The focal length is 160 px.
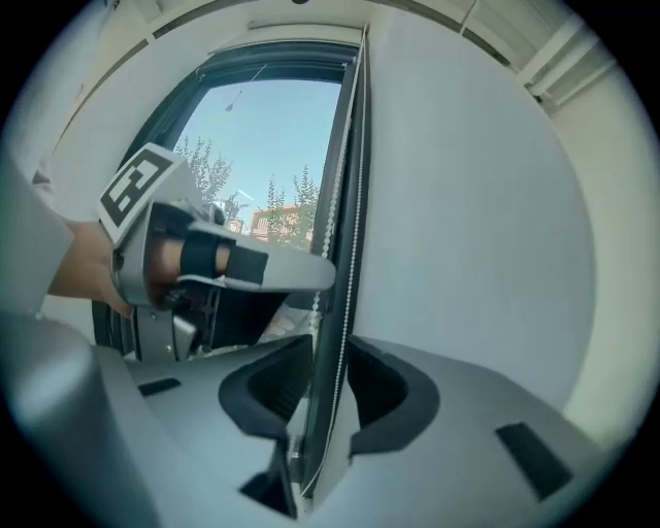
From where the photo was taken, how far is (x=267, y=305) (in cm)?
11.4

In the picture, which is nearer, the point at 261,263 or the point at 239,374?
the point at 239,374

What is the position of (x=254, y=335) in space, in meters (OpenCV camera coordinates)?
(-0.065, 0.063, 0.118)

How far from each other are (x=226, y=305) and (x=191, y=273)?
35 millimetres

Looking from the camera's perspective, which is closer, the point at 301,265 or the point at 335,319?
the point at 301,265

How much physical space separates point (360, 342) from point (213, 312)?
4.02 inches

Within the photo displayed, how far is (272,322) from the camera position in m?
0.124

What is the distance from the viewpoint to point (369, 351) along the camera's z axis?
7.6 centimetres

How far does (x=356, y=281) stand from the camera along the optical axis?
0.745 feet

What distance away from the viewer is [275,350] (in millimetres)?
79

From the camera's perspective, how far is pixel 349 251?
231 mm

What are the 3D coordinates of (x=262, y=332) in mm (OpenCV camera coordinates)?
(-59, 61, 122)

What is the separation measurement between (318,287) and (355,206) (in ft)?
0.589

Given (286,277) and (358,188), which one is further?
(358,188)

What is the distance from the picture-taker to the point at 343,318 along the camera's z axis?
8.92 inches

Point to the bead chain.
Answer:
[353,251]

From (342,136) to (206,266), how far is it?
366mm

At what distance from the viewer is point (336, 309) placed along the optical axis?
227 mm
